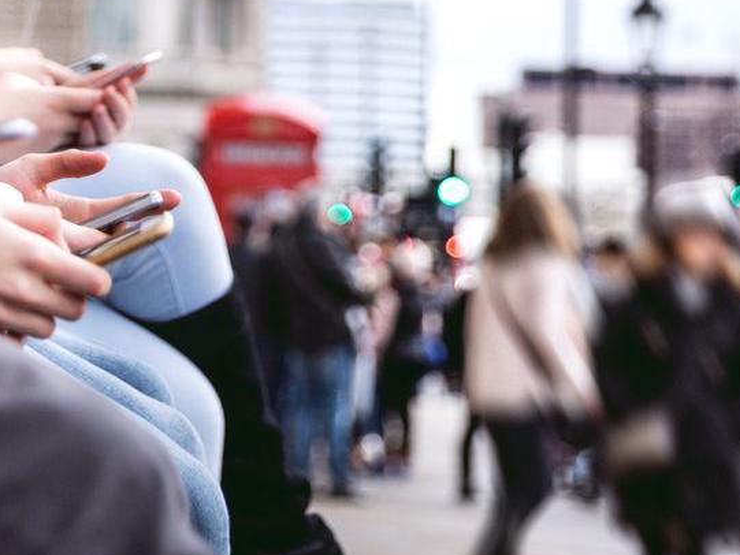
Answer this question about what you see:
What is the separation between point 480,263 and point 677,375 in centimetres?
134

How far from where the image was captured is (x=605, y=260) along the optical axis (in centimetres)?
1122

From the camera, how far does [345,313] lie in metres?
11.0

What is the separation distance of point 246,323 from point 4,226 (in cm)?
98

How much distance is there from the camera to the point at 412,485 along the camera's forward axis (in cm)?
1190

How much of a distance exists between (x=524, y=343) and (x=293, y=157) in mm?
14441

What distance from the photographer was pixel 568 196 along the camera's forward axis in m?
38.4

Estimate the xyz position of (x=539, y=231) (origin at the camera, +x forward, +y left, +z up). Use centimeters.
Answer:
(674, -76, 21)

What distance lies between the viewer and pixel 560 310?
6.70 meters

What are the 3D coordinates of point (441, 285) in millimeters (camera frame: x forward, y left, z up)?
(31286, -1490, -159)

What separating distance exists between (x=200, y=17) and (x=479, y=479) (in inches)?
1056

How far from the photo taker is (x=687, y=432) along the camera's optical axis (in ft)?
19.3

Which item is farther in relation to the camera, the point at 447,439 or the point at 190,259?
the point at 447,439

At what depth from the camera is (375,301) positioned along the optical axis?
40.5 ft

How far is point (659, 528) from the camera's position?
545cm

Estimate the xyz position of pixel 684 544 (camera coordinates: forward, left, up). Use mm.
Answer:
(5410, -1134, -967)

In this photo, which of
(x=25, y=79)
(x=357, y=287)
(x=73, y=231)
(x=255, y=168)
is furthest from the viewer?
(x=255, y=168)

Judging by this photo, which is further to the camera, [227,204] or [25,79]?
[227,204]

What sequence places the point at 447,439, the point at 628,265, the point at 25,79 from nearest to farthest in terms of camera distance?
the point at 25,79 < the point at 628,265 < the point at 447,439

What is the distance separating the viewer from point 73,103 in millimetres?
1993

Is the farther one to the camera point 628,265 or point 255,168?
point 255,168

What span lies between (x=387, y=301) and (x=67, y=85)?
12.1 metres

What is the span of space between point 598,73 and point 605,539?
141ft
